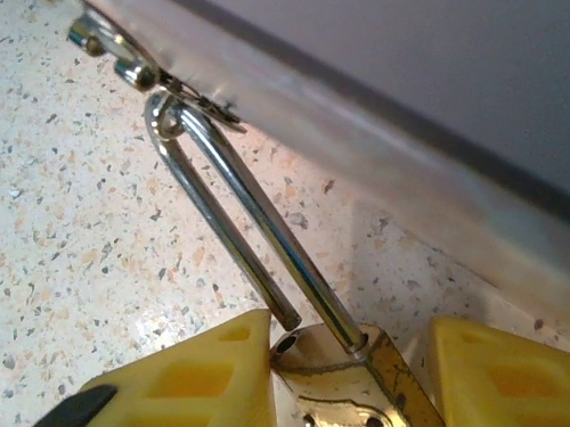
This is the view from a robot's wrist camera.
[request] Quick one: depth of the silver shackle seen at (258, 202) (centimeters)? Leave out the unit.
[reply] 7.8
[request] Sideways, where's the padlock seen at (341, 400) compared to the fingertips (centimeters)? Leave out the unit. Count right as positive.
[reply] -0.3
[request] Tell me how to nudge the arm so it's aiming right at the silver shackle seen at (258, 202). In centimeters, please. Leave out the unit. Count right and up as positive.
[reply] (-1.8, +3.3)
